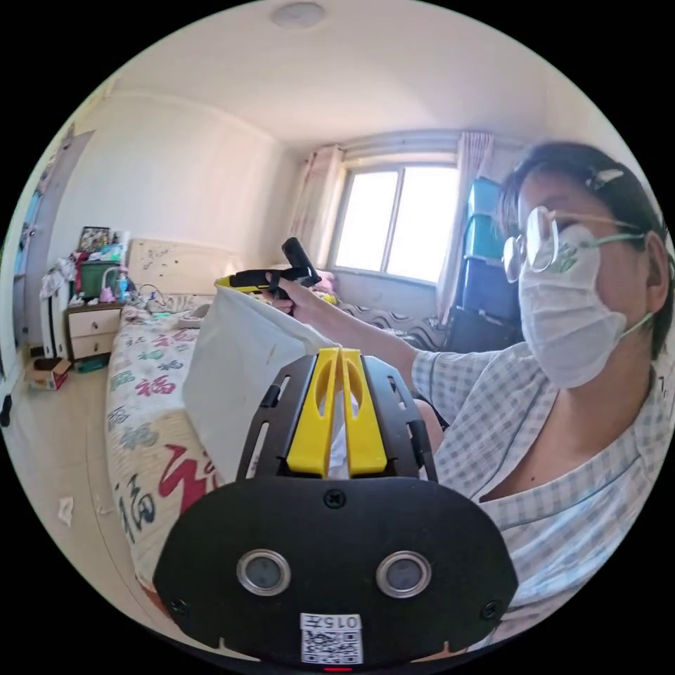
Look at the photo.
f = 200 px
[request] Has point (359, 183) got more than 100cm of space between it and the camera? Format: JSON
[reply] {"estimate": true}
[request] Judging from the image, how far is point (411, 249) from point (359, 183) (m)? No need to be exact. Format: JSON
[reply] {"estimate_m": 1.34}
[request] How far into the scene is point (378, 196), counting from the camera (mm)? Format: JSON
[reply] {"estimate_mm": 2108}
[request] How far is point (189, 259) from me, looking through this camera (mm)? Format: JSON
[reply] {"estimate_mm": 1748}
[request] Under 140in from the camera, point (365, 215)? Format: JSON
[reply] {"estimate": true}
